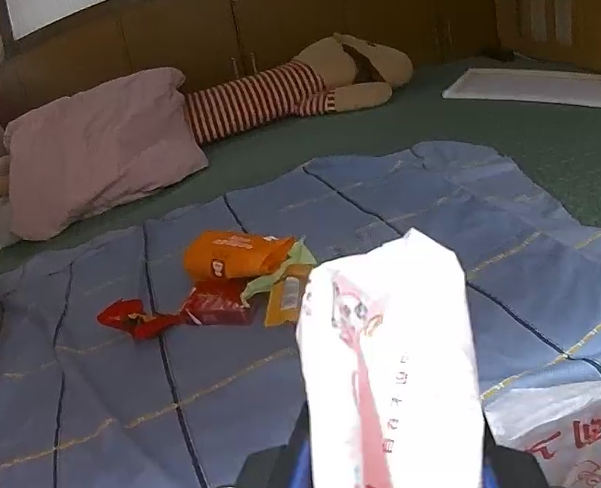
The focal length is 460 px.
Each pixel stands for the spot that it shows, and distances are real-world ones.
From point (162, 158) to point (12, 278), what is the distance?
0.425 m

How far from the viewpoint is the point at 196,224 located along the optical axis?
764 mm

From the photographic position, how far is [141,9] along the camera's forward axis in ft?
4.341

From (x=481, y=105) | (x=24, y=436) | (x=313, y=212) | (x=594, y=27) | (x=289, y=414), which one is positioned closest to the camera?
(x=289, y=414)

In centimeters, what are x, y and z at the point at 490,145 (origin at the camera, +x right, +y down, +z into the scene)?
(35.5, -19.8, 80.8)

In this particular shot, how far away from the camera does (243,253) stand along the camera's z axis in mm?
516

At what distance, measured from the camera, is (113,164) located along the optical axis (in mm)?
974

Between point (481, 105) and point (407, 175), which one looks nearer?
point (407, 175)

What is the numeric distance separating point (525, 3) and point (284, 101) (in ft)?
3.558

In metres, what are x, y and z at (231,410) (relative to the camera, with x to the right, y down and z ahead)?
(-0.067, 0.149, 0.393)

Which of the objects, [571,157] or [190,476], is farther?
[571,157]

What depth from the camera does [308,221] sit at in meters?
0.676

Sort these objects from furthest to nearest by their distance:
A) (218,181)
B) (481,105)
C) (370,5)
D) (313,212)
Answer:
(370,5)
(481,105)
(218,181)
(313,212)

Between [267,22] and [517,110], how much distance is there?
90.9 centimetres

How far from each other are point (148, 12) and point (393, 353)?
62.12 inches

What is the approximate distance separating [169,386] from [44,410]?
176 millimetres

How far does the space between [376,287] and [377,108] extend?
3.741 feet

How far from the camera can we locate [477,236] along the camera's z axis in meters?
0.537

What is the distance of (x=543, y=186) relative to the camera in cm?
62.4

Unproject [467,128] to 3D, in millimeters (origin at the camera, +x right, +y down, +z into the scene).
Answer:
(348, -256, 909)

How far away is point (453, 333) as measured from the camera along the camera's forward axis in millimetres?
98

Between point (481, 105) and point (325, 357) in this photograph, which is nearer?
point (325, 357)

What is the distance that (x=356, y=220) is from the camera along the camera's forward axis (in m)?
0.642
